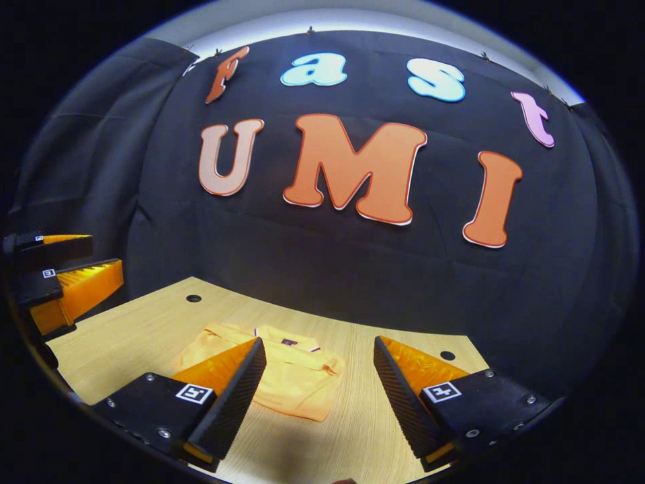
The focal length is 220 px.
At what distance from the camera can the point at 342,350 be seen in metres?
0.47

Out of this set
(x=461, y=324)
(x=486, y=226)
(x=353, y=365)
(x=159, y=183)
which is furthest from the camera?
(x=159, y=183)

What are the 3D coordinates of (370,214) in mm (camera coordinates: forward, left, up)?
(541, -124, 80)

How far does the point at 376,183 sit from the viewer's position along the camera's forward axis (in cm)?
51.9

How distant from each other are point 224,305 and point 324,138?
0.63m

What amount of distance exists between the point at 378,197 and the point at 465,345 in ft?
1.90

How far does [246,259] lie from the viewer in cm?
67.2

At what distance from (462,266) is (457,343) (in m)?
0.28

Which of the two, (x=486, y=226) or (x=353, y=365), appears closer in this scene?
(x=353, y=365)

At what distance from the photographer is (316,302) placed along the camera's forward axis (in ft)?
2.11

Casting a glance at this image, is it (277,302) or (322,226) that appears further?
(277,302)

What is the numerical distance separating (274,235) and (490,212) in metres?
0.63

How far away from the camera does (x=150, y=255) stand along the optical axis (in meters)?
0.62

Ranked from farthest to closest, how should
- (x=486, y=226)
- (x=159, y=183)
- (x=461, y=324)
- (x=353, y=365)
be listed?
1. (x=159, y=183)
2. (x=461, y=324)
3. (x=486, y=226)
4. (x=353, y=365)

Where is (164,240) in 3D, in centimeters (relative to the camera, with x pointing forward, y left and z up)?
(64.9, 59.3, 0.9)

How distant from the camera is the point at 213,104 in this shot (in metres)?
0.60

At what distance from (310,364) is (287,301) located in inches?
11.85

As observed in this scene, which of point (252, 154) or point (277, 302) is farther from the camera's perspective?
point (277, 302)

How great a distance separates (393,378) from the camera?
91 mm

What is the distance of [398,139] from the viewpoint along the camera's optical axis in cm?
47.8

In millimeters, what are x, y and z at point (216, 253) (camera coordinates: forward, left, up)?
(702, 378, -46)

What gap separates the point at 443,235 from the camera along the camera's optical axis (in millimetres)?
501

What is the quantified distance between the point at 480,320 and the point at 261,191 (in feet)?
2.76
